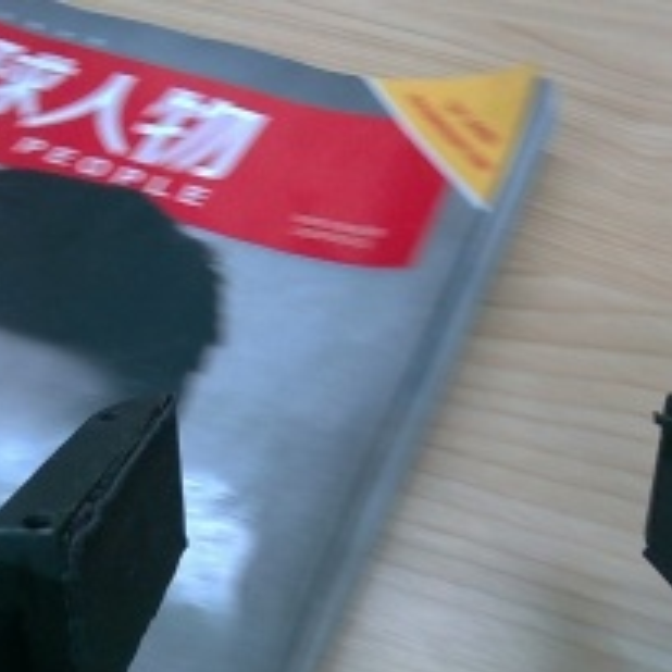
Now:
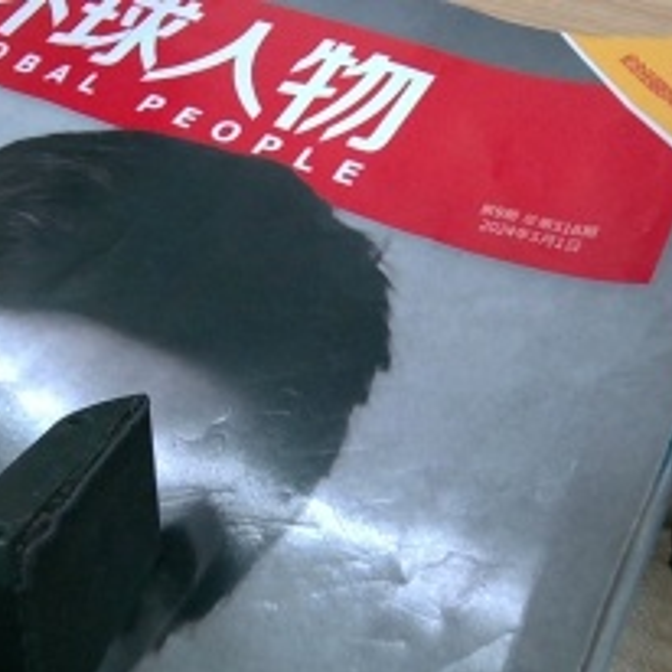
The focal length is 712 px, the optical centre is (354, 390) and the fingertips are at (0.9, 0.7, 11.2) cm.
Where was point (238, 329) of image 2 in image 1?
[104, 323]
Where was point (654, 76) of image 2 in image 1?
[431, 110]
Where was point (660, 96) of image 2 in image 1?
[436, 125]
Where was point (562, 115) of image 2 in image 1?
[362, 144]
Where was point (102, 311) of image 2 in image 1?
out of view
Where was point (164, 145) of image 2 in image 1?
[42, 179]
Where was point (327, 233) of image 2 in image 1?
[177, 244]
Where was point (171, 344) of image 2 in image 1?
[51, 337]
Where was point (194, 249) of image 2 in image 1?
[68, 263]
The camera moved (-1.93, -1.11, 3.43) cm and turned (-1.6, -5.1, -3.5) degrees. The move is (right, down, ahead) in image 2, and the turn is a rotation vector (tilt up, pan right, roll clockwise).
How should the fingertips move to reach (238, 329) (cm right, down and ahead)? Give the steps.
Match in image 1: (104, 323)
Lens distortion: small
With the camera's turn undone = (104, 323) rotated by (1.6, 5.1, 3.5) degrees = (177, 292)
Disparity in x = 177 - 238 = -61 px
Pixels from centre = 177 - 354 = -177 px
Depth = (focal length · move right - pixels from centre · move ahead) / disparity = (712 · (-1.93) - (-177) · 3.43) / (-61) = (-1374.16 - (-607.11)) / (-61) = -767.05 / (-61) = 12.6 cm
Right of the camera = (x - centre x) · depth / focal length = (238 - 354) · 12.6 / 712 = -2.1 cm
Down from the camera = (y - centre y) · depth / focal length = (329 - 390) · 12.6 / 712 = -1.1 cm
From the fingertips = (right, down, depth) - fingertips = (-2.1, -1.1, 12.6) - (0.9, 0.7, 11.2) = (-3.0, -1.8, 1.4) cm
Would the fingertips close on that exact spot? no
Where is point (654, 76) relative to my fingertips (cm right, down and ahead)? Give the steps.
Match in image 1: (431, 110)
Lens distortion: small
With the camera's turn undone = (431, 110) rotated by (1.6, 5.1, 3.5) degrees = (515, 90)
Disparity in x = 515 - 654 = -139 px
Pixels from centre = 515 - 354 = 161 px
Depth = (focal length · move right - pixels from centre · move ahead) / disparity = (712 · (-1.93) - 161 · 3.43) / (-139) = (-1374.16 - 552.23) / (-139) = -1926.39 / (-139) = 13.9 cm
Right of the camera = (x - centre x) · depth / focal length = (654 - 354) · 13.9 / 712 = 5.9 cm
Down from the camera = (y - centre y) · depth / focal length = (76 - 390) · 13.9 / 712 = -6.1 cm
From the fingertips = (right, down, depth) - fingertips = (5.9, -6.1, 13.9) - (0.9, 0.7, 11.2) = (5.0, -6.8, 2.7) cm
Would the fingertips close on that exact spot? no
